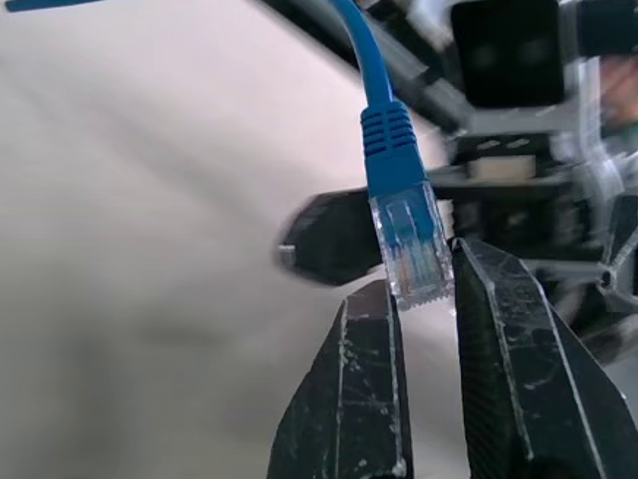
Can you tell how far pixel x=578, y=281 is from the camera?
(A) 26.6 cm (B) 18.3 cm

B

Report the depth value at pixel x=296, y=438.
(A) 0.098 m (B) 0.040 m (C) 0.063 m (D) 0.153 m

C

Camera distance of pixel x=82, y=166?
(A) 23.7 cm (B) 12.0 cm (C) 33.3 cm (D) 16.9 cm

A

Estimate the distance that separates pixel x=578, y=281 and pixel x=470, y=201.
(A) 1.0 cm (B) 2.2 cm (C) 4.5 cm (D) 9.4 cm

C

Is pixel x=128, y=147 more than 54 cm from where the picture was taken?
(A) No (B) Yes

A

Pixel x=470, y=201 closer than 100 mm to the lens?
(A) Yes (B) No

B

